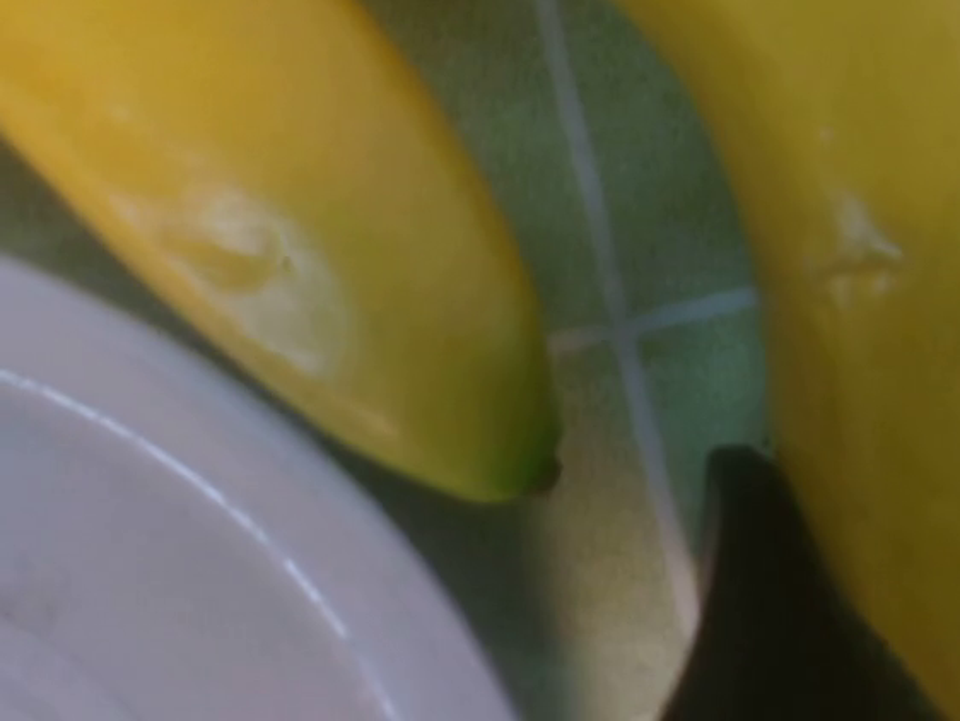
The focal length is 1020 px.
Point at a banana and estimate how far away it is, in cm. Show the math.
Location: (202, 93)
Edges: (160, 295), (407, 66)
Size in pixels = √((407 - 160)² + (295 - 66)²) = 337 px
True size ≈ 2.8 cm
Depth = focal length × true size / size in pixels = 1020 × 2.8 / 337 = 8.5 cm
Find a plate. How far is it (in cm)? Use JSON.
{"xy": [199, 571], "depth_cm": 11.7}
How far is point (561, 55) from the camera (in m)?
0.128
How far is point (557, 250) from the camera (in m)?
0.128
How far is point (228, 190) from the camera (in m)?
0.083
